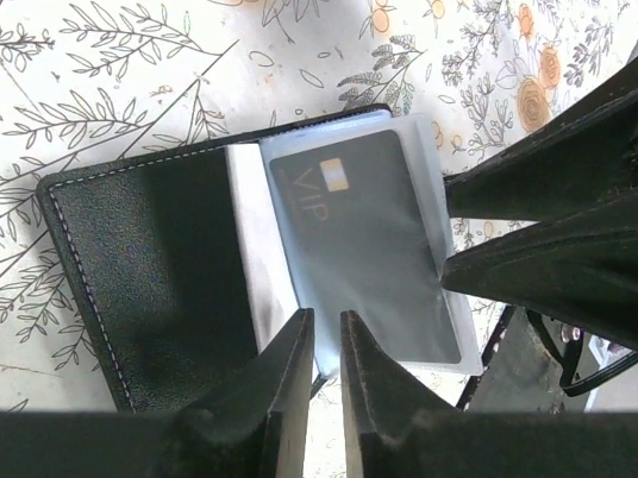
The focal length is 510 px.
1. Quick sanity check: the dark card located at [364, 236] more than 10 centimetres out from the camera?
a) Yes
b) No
a) Yes
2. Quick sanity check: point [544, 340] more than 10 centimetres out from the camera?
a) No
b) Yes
b) Yes
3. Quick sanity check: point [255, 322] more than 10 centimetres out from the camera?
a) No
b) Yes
b) Yes
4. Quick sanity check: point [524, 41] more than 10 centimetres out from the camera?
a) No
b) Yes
b) Yes
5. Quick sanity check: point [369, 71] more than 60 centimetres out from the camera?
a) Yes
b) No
b) No
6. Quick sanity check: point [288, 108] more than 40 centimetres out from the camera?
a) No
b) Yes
a) No
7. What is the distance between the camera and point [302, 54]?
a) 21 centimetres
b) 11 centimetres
a) 21 centimetres
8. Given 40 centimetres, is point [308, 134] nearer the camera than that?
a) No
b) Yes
b) Yes
